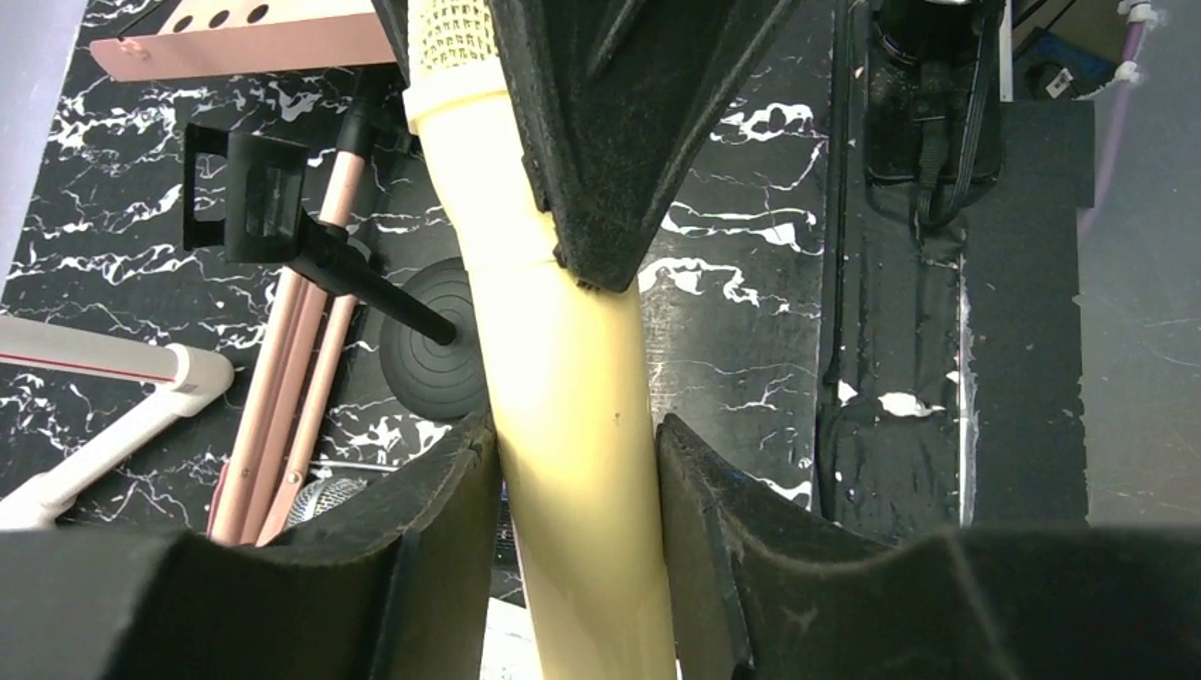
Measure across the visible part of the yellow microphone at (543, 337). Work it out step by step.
True size ≈ 3.2 cm
Endpoints: (482, 353), (640, 314)
Size in pixels = √((640 - 482)² + (353 - 314)²) = 163 px
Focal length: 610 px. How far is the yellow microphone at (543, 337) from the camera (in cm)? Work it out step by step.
Distance from the camera = focal length · true size / size in pixels = 610 · 3.2 / 163 = 12.0 cm
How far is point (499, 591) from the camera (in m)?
0.369
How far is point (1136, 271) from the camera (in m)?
0.315
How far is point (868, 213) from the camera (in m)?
0.360
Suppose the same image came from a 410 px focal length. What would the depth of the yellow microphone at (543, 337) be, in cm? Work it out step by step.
Distance from the camera = focal length · true size / size in pixels = 410 · 3.2 / 163 = 8.0 cm
